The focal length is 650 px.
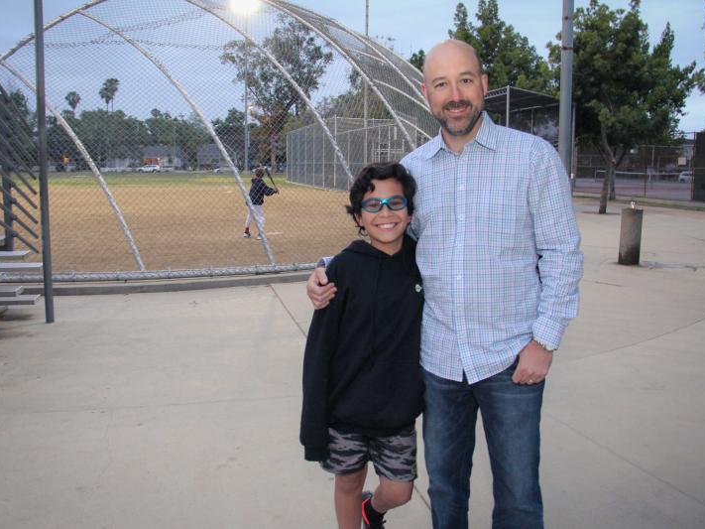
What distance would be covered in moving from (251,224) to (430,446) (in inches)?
518

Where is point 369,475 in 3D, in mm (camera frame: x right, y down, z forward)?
(89, 1114, 3446)

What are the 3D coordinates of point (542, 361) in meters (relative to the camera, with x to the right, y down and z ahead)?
(0.63, 0.32, 2.18)

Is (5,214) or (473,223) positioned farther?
(5,214)

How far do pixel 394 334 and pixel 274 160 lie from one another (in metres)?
7.52

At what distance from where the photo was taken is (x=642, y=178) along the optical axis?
3974 cm

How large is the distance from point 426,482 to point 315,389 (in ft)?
4.58

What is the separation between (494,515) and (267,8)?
855 centimetres

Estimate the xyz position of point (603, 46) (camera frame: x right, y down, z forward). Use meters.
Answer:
(8.77, -7.63, 22.93)

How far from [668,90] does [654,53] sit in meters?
1.74

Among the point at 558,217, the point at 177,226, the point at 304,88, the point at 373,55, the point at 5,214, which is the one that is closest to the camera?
the point at 558,217

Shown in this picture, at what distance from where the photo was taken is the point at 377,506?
2618 millimetres

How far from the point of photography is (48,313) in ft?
21.2

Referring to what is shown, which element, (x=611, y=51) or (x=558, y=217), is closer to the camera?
(x=558, y=217)

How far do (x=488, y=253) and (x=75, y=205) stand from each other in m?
22.1

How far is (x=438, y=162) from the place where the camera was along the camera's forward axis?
2417mm

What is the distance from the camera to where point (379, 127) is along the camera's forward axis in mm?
11474

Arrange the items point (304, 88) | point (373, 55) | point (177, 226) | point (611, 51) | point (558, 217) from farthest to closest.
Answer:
point (611, 51)
point (177, 226)
point (373, 55)
point (304, 88)
point (558, 217)

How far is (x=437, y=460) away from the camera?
240 centimetres

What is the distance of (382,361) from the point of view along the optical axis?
2.38m

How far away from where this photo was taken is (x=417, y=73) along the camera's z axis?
12.6 meters

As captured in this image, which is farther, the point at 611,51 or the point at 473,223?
the point at 611,51

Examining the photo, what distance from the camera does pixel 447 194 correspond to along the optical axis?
2.34 m
